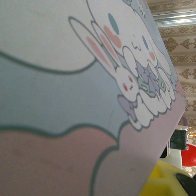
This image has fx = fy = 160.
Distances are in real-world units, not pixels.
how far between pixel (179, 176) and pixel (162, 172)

0.7 cm

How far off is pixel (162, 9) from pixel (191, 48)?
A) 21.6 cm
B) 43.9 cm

A)

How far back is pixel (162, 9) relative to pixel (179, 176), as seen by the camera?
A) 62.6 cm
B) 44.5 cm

A)

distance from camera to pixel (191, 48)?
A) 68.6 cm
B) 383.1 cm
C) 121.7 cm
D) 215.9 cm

A)

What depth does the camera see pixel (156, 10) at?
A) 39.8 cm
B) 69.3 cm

B)

